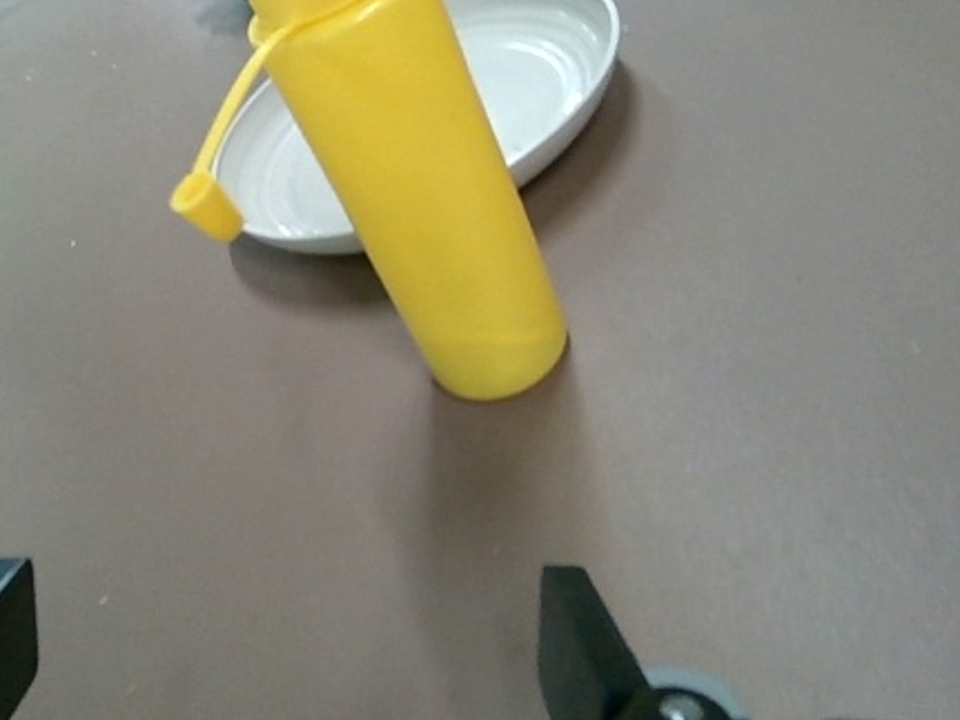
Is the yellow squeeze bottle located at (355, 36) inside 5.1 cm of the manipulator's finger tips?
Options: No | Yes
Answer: No
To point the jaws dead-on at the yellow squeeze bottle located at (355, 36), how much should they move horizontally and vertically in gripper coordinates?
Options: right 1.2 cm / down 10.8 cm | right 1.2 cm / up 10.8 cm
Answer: right 1.2 cm / up 10.8 cm
